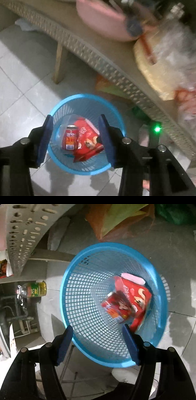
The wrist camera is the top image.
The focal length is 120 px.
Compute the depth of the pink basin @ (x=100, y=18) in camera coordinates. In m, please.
That's 0.242 m.
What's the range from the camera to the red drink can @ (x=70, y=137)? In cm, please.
That's 45.3 cm.
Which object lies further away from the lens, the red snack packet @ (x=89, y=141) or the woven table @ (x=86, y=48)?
That would be the red snack packet.
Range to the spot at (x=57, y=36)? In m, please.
Roughly 0.310 m.
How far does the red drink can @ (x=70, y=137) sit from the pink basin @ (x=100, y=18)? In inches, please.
Roughly 16.3 in in a straight line.
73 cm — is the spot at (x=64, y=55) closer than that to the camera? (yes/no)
yes
